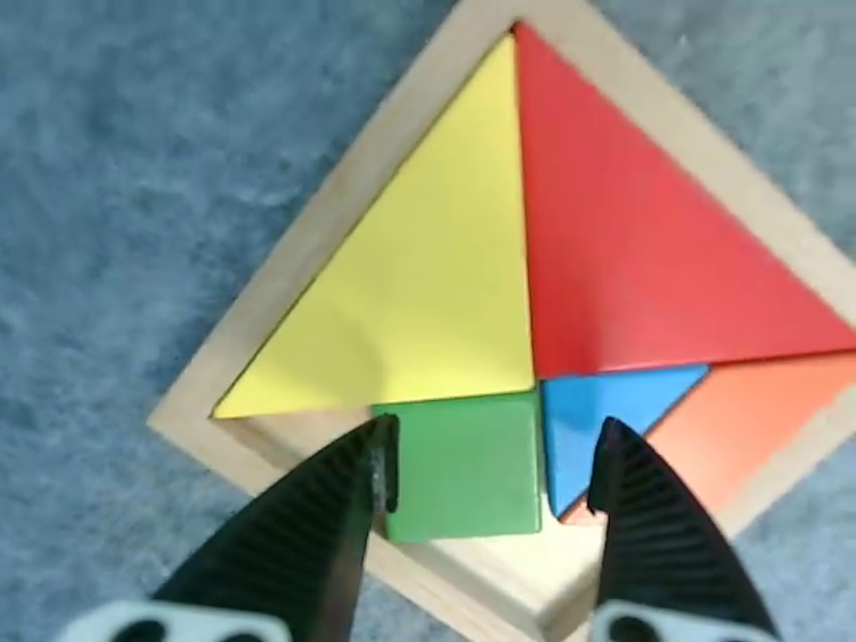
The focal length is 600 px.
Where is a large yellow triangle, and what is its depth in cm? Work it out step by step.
Pixel: (415, 314)
Opposite edges: (359, 223), (530, 355)
Span in pixels = √((530 - 359)² + (355 - 223)²) = 216 px
Actual span ≈ 4.4 cm
Depth = focal length × actual span / span in pixels = 600 × 4.4 / 216 = 12.2 cm
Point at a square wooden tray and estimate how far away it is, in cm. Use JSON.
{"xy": [524, 587], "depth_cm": 15.3}
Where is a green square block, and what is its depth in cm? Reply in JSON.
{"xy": [468, 478], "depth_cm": 13.5}
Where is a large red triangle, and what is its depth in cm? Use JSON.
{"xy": [649, 277], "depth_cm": 12.1}
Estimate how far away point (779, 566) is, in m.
0.153
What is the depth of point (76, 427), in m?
0.142
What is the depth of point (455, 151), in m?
0.114
